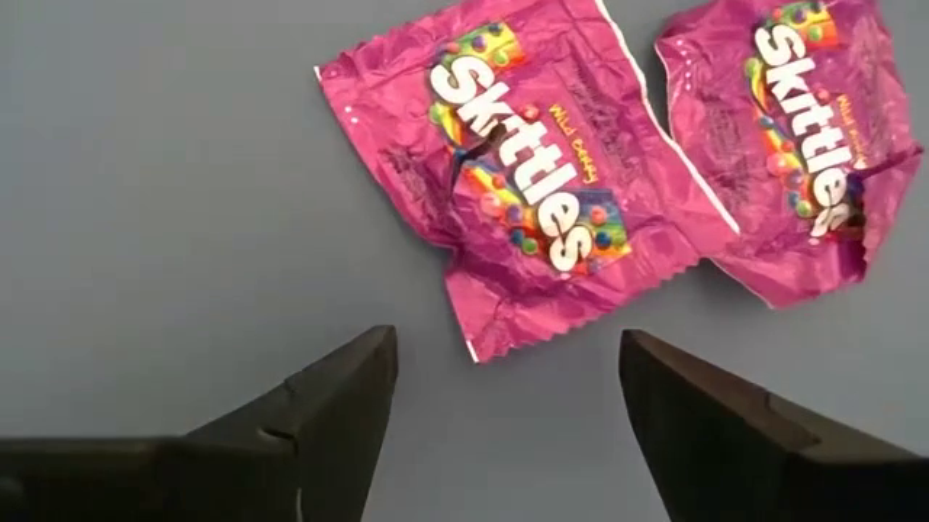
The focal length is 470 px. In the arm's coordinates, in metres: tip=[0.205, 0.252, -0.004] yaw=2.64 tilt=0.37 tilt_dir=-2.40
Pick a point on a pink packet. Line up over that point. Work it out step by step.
Pink packet: pixel (530, 168)
Spot straight below the gripper: (514, 343)
Gap right in the picture ≈ 0.002 m
Gap up in the picture ≈ 0.040 m
Picture right, in the arm's axes = (cos(yaw), sin(yaw)) = (cos(2.64), sin(2.64)) = (-0.877, 0.481)
Picture up, in the arm's axes = (-sin(yaw), cos(yaw)) = (-0.481, -0.877)
Move = gap right × picture right + gap up × picture up = 0.002 × (-0.877, 0.481) + 0.040 × (-0.481, -0.877) = (-0.021, -0.034) m
Goal = tip + move = (0.205, 0.252) + (-0.021, -0.034) = (0.184, 0.218) m
Distance to move = √((-0.021)² + (-0.034)²) = 0.040 m
Lined up before the move (within 0.02 m)? 0.040 ≥ 0.02, so no
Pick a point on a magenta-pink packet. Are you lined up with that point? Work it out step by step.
Magenta-pink packet: pixel (788, 109)
Spot straight below the gripper: (514, 343)
Gap right in the picture ≈ 0.069 m
Gap up in the picture ≈ 0.057 m
Picture right, in the arm's axes = (cos(yaw), sin(yaw)) = (cos(2.64), sin(2.64)) = (-0.877, 0.481)
Picture up, in the arm's axes = (-sin(yaw), cos(yaw)) = (-0.481, -0.877)
Move = gap right × picture right + gap up × picture up = 0.069 × (-0.877, 0.481) + 0.057 × (-0.481, -0.877) = (-0.088, -0.017) m
Goal = tip + move = (0.205, 0.252) + (-0.088, -0.017) = (0.117, 0.235) m
Distance to move = √((-0.088)² + (-0.017)²) = 0.090 m
Lined up (within 0.02 m)? 0.090 ≥ 0.02, so no
